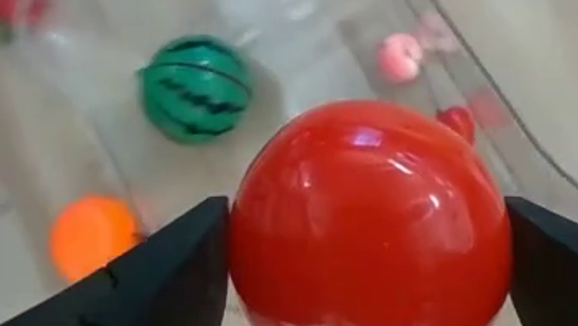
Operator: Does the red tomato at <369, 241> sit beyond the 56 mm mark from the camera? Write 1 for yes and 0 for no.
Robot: 1
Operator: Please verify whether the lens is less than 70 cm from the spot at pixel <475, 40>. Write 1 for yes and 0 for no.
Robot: 1
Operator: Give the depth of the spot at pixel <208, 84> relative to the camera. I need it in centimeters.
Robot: 28.4 cm
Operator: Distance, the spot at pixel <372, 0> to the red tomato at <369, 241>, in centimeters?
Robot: 25.6 cm
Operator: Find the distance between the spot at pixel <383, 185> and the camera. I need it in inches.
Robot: 3.5 in
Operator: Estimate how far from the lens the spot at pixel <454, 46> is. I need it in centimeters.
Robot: 30.2 cm
